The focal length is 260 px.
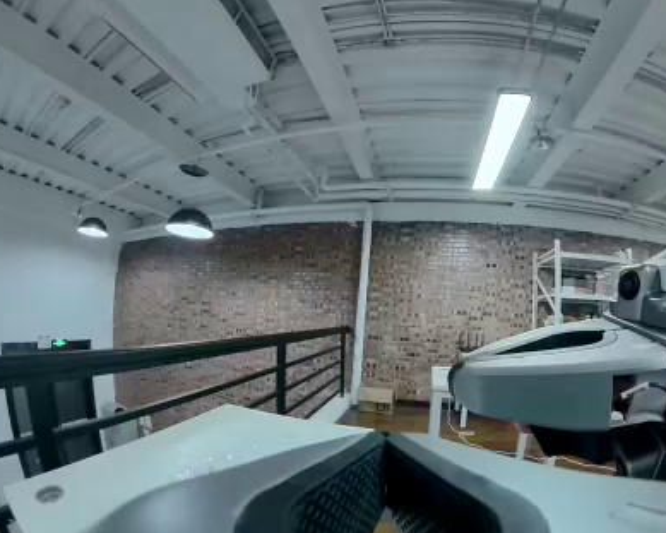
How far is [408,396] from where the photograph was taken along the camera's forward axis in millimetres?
2739

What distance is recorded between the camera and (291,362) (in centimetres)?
180.8

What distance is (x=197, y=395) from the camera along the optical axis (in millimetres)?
1001

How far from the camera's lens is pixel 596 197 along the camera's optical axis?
1.947 m

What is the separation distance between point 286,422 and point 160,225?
16.562ft

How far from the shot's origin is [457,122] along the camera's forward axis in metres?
1.717

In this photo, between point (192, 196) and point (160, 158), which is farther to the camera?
point (192, 196)

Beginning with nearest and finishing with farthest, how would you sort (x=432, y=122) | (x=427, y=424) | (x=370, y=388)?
(x=432, y=122)
(x=427, y=424)
(x=370, y=388)

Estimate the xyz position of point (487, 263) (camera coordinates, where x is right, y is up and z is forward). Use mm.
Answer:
(1812, 87, 2743)

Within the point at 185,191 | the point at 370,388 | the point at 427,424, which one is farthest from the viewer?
the point at 185,191

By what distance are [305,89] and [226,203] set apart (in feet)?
8.894

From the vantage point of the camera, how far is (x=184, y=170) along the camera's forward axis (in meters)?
2.408

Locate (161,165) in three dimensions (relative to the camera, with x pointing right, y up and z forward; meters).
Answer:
(-2.347, 1.413, 3.312)

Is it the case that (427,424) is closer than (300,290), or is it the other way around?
(427,424)

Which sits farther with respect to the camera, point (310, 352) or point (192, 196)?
point (192, 196)

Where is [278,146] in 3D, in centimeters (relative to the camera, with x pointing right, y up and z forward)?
(-60.1, 127.6, 274.2)

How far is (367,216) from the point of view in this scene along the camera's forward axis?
10.701 feet

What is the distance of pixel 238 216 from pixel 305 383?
2.679 meters

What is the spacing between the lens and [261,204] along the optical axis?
3.962 m

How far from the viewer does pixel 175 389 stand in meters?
3.949

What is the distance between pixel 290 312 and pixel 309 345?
1.674ft

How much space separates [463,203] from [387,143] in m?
1.196

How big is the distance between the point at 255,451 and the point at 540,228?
3555 mm
